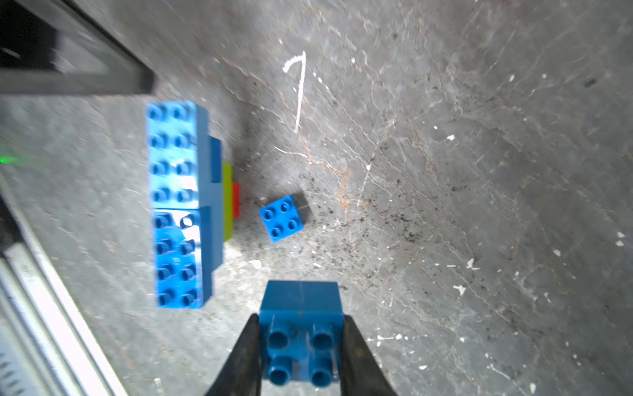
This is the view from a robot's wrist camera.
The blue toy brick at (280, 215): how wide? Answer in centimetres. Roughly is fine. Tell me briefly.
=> About 3 cm across.
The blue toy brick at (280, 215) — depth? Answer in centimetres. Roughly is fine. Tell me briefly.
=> 20 cm from the camera.
